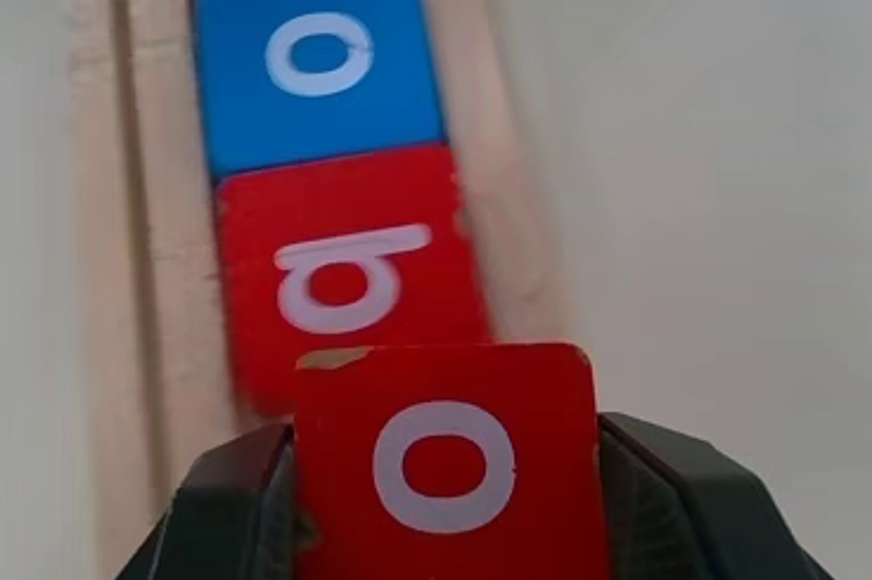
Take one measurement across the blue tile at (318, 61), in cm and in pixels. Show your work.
Physical size ≈ 3.3 cm
Edges: (199, 82), (428, 42)
Apparent size = √((428 − 199)² + (82 − 42)²) = 232 px
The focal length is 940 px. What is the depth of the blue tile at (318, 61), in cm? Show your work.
Distance from the camera = focal length × physical size ÷ apparent size = 940 × 3.3 ÷ 232 = 13.4 cm
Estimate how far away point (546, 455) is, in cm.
9.6
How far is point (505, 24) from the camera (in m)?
0.140
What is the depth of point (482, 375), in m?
0.098
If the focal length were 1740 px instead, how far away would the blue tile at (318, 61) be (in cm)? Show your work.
Distance from the camera = focal length × physical size ÷ apparent size = 1740 × 3.3 ÷ 232 = 24.8 cm
